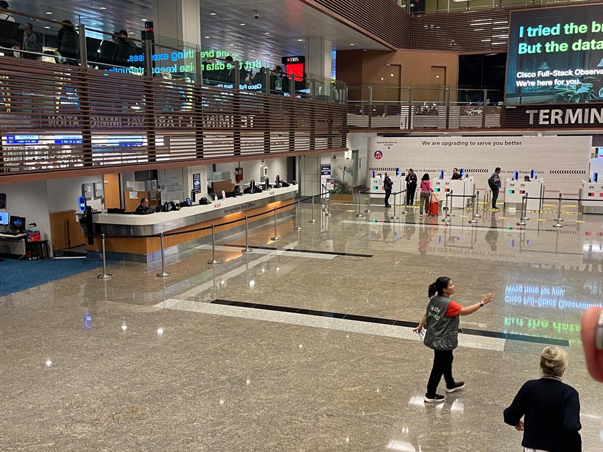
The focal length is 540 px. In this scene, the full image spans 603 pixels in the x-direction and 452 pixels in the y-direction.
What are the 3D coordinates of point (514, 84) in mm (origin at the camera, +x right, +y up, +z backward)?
(9190, 6124, -23620)

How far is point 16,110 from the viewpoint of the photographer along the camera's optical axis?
8622 mm

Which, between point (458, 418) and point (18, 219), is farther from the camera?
point (18, 219)

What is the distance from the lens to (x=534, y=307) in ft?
29.0

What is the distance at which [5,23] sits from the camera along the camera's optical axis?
842 centimetres

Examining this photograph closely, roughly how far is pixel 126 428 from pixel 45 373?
1.89 meters

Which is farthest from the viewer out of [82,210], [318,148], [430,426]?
[318,148]

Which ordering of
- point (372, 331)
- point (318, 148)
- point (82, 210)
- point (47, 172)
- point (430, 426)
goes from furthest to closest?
point (318, 148) → point (82, 210) → point (47, 172) → point (372, 331) → point (430, 426)

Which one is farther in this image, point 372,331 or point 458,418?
point 372,331

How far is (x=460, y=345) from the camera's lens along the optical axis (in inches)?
285

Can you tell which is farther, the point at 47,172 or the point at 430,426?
the point at 47,172

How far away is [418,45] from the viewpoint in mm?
28016

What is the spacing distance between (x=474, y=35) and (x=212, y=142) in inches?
710

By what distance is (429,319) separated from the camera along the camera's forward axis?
560 centimetres

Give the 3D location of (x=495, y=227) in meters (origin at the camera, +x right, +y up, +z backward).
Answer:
(6.02, -0.04, -16.99)

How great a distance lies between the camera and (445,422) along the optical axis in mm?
5296

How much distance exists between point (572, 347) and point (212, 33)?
18.3 m

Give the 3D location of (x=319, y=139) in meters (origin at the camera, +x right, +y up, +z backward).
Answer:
(0.71, 3.47, -21.76)

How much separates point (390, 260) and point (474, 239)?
378 cm

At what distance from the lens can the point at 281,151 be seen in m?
18.4

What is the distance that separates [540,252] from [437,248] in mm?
2402

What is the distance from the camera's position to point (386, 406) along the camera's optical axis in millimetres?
5603

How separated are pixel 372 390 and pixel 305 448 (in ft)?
4.48
